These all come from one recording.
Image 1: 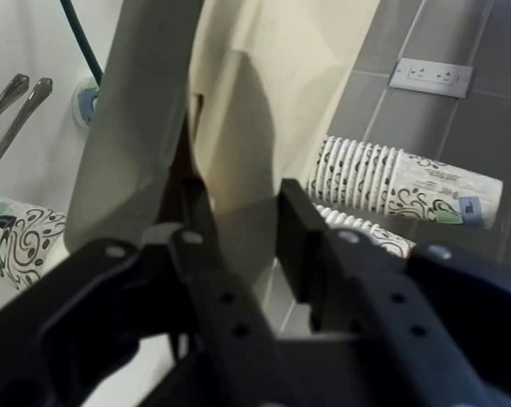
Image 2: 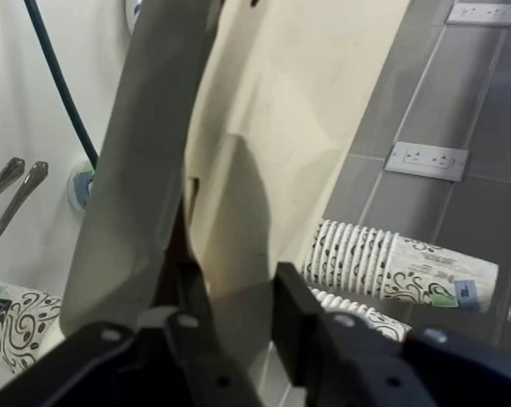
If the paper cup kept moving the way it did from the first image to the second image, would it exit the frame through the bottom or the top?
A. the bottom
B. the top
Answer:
A
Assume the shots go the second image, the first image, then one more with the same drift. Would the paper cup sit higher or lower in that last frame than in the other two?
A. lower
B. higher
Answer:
B
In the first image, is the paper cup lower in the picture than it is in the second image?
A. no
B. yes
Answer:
A
